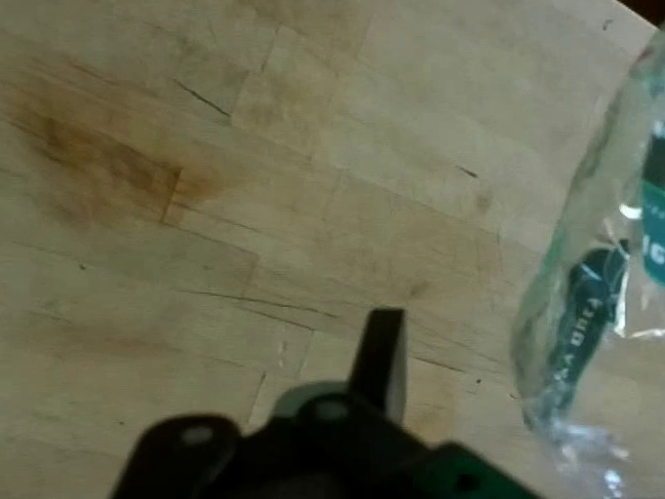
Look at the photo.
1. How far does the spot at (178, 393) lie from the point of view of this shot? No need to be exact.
322 mm
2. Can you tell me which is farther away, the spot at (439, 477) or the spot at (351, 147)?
The spot at (351, 147)
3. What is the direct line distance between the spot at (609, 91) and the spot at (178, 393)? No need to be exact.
255 mm
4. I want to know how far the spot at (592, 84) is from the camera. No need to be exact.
372 mm
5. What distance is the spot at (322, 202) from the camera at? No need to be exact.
333 mm
